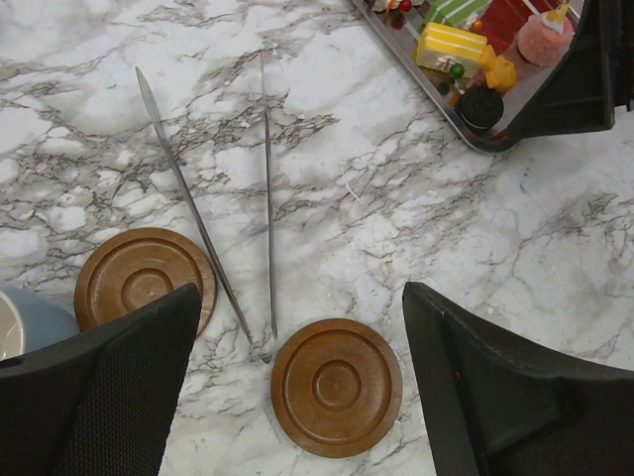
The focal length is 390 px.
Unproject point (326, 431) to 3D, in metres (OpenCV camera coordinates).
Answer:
(0.005, 0.150, 0.308)

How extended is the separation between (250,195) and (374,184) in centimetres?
11.8

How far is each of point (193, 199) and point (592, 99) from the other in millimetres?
329

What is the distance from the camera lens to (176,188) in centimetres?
34.6

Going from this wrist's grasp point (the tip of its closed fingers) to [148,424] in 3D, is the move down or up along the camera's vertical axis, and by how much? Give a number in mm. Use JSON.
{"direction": "down", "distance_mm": 30}

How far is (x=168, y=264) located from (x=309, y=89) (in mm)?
215

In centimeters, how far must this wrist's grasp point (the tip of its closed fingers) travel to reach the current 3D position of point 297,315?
19.2

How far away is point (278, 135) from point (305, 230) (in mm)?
97

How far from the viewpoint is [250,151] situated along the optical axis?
36.3cm

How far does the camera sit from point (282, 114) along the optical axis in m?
0.376

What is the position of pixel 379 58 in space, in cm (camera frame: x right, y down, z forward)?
(6.2, -19.4, 40.5)

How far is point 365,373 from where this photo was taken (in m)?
0.324

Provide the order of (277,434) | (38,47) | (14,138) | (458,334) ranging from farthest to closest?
(38,47)
(14,138)
(277,434)
(458,334)

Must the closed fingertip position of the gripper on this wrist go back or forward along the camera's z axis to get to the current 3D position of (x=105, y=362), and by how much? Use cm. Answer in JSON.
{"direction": "back", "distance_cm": 6.7}

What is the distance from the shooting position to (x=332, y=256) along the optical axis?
13.82 inches

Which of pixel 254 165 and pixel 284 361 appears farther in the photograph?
pixel 254 165

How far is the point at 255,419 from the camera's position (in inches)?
12.30

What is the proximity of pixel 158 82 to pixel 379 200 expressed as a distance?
23.8cm

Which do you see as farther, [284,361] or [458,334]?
[284,361]

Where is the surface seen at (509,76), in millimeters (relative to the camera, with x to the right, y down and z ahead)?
(192, -169, 390)

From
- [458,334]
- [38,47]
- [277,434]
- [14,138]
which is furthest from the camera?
[38,47]

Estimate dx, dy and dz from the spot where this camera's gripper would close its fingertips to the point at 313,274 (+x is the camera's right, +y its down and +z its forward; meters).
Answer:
(0.001, 0.009, 0.196)

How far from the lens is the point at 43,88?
0.349 metres

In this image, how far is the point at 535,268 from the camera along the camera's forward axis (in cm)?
37.6

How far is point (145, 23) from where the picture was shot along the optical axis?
0.377m

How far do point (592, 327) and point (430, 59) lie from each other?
30.9 cm

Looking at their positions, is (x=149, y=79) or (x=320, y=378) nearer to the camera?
(x=320, y=378)
